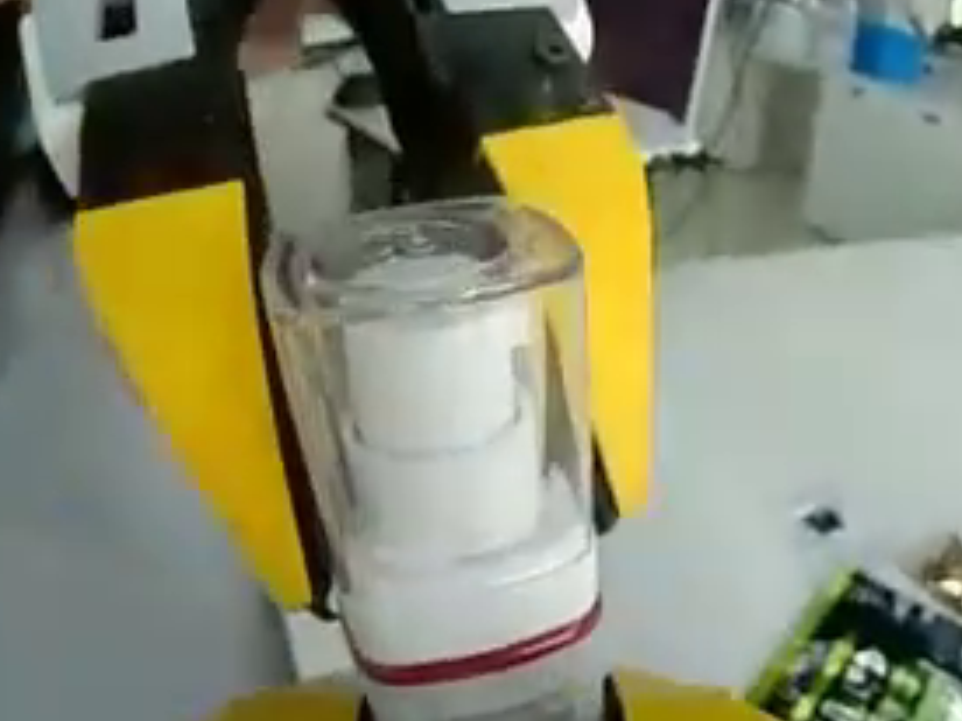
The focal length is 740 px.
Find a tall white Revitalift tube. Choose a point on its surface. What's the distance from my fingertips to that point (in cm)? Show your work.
Where the fingertips would meet: pixel (557, 656), depth ≈ 12.8 cm
Tall white Revitalift tube: pixel (463, 684), depth ≈ 7.6 cm
Forward = object depth - fingertip depth = 7.6 - 12.8 = -5.2 cm
Right of the fingertips ≈ -1.5 cm
Down from the fingertips ≈ -1.9 cm
Straight-line distance = sqrt(forward^2 + right^2 + down^2) = sqrt((-5.2)^2 + (-1.5)^2 + (-1.9)^2) = 5.7 cm
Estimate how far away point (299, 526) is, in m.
0.073
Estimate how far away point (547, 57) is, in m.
0.095
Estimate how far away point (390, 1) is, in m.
0.101
